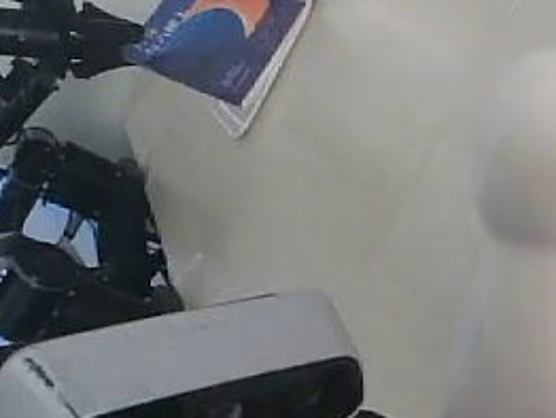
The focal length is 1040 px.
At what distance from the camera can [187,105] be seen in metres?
1.459

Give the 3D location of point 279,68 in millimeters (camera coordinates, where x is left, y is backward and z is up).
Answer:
(-2, -1145, 152)

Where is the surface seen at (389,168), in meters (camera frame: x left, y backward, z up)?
(-0.083, -0.776, 0.030)

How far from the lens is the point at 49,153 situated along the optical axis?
1.530 metres

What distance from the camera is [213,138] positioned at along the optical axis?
49.71 inches

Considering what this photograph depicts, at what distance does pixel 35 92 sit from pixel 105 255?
0.965ft

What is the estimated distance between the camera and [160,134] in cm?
153.4

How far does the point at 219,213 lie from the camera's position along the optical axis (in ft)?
3.671

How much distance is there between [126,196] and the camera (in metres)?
1.491

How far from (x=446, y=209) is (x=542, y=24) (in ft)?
0.441

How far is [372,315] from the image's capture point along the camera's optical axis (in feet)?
2.303

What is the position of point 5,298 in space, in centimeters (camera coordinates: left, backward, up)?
(24.3, -99.0, -8.1)

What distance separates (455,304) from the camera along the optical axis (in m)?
0.613

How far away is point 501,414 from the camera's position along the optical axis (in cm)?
10.8

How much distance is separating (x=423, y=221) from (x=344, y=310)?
97 mm
